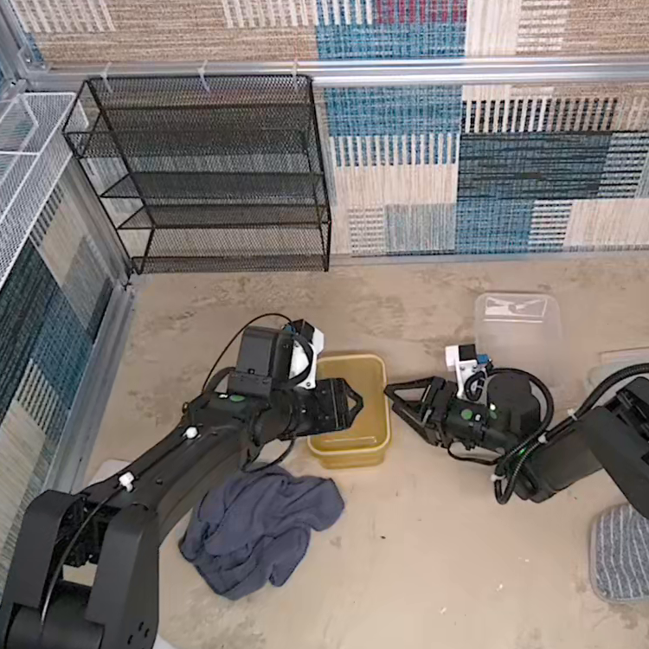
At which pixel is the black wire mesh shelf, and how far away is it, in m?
(194, 172), 1.114 m
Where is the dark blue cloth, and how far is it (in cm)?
(250, 523), 86.5 cm
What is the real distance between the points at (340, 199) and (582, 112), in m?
0.433
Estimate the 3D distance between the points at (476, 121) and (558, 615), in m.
0.733
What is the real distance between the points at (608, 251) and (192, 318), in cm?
78.6
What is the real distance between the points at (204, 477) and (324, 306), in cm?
61.0
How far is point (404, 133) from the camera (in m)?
1.072
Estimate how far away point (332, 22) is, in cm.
91.5
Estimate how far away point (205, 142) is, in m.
1.071
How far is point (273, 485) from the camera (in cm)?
88.4
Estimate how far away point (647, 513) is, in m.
0.616
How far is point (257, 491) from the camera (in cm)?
88.2
